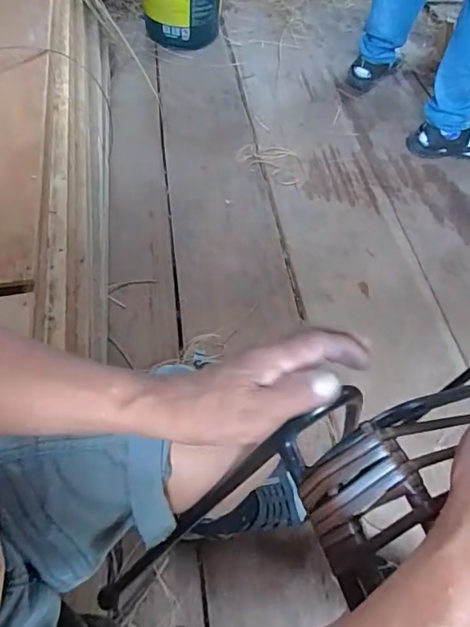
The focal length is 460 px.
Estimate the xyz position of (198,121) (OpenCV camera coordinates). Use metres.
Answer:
(-0.102, -0.588, 1.294)

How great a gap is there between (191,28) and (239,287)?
96.9 centimetres

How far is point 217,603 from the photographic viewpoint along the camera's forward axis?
780 millimetres

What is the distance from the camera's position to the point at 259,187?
46.94 inches

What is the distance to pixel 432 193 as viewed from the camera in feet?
3.965

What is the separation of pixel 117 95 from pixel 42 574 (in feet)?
4.189

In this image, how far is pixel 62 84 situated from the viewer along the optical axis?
0.965 meters

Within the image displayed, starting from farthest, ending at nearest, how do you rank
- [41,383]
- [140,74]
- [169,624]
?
[140,74] → [169,624] → [41,383]

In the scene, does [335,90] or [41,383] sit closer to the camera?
[41,383]

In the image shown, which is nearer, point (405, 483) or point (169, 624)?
point (405, 483)

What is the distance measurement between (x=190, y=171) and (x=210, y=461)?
955 mm

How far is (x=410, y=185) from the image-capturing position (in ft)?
4.040

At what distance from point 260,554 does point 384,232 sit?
0.716 meters

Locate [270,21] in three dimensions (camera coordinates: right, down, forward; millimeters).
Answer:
(136, -1111, 1564)

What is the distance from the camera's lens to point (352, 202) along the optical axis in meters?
1.159

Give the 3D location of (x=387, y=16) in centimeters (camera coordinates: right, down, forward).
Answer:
(45.6, -89.8, 123.2)

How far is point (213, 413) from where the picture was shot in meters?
0.314

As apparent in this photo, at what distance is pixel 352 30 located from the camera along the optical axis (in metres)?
1.575

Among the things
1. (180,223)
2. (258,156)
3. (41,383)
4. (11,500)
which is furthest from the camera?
(258,156)

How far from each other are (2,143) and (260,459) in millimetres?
721

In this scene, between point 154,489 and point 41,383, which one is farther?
point 154,489

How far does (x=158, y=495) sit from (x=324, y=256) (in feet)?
2.545

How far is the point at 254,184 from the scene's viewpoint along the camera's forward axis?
119.7cm
